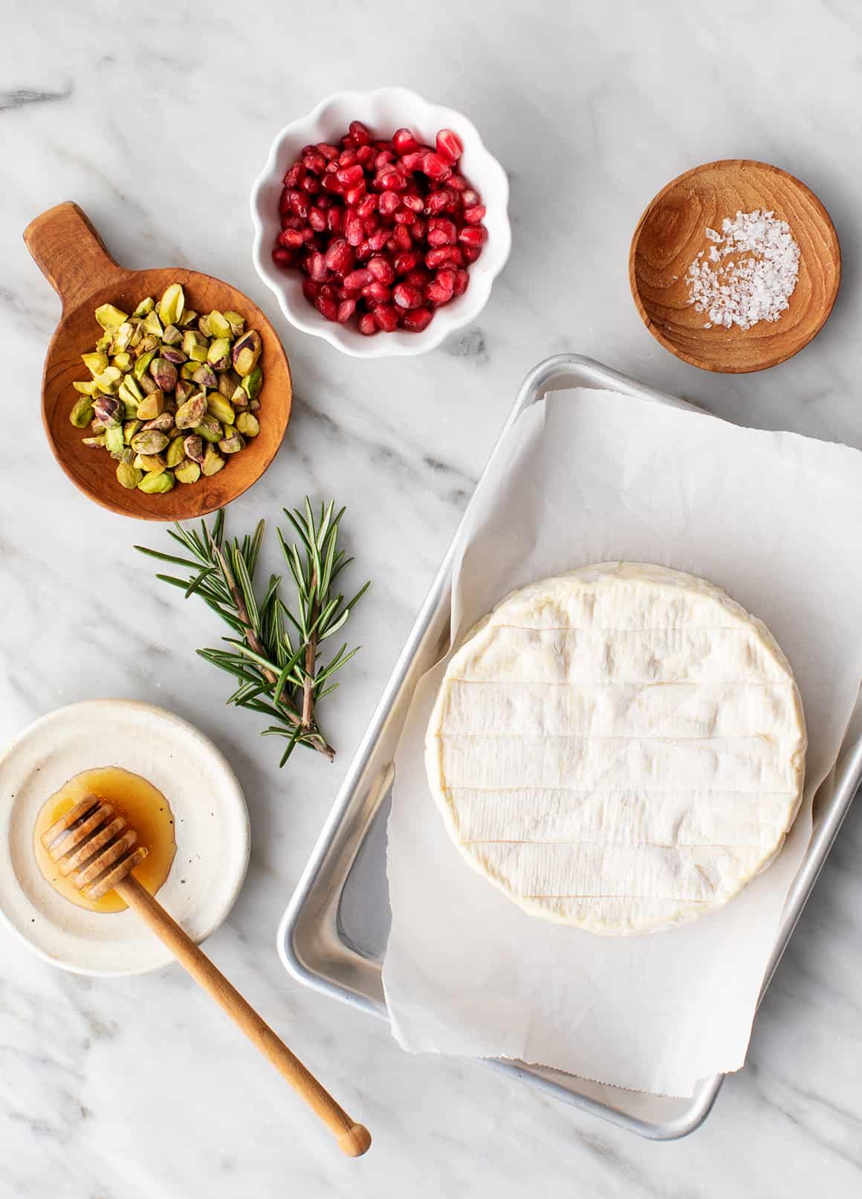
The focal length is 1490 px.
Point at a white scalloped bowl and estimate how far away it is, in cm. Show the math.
Pixel: (384, 123)
Edges: (371, 93), (391, 354)
Size in pixels = √((391 − 371)² + (354 − 93)²) = 262 px
Actual size ≈ 9.0 cm
Depth = focal length × actual size / size in pixels = 1490 × 9.0 / 262 = 51.2 cm
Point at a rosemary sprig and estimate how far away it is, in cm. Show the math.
Pixel: (269, 618)
Edges: (223, 512), (326, 757)
Size in pixels = √((326 − 223)² + (757 − 512)²) = 266 px
Actual size ≈ 9.6 cm
Depth = focal length × actual size / size in pixels = 1490 × 9.6 / 266 = 53.8 cm
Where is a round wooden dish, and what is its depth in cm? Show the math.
Pixel: (82, 332)
Edges: (43, 212), (226, 502)
Size in pixels = √((226 − 43)² + (502 − 212)²) = 343 px
Actual size ≈ 12.2 cm
Depth = focal length × actual size / size in pixels = 1490 × 12.2 / 343 = 53.0 cm
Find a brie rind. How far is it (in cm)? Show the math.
Pixel: (617, 746)
Edges: (426, 749), (803, 746)
Size in pixels = √((803 − 426)² + (749 − 746)²) = 377 px
Actual size ≈ 12.2 cm
Depth = focal length × actual size / size in pixels = 1490 × 12.2 / 377 = 48.2 cm
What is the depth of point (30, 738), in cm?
54.4
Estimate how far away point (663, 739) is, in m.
0.479
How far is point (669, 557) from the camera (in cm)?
50.0
